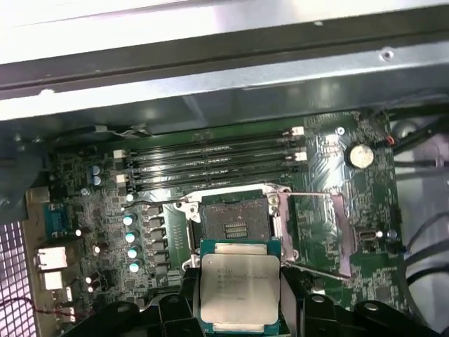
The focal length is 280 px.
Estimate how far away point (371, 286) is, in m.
0.247
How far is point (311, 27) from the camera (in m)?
0.092
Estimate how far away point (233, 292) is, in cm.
15.3
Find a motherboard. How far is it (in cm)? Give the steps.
Position in the image: (307, 182)
Edges: (45, 217), (397, 209)
Span in the image = √((397 - 45)² + (217 - 209)²) = 352 px
Real span ≈ 31.1 cm
Distance from the camera = focal length · real span / span in the image = 280 · 31.1 / 352 = 24.7 cm
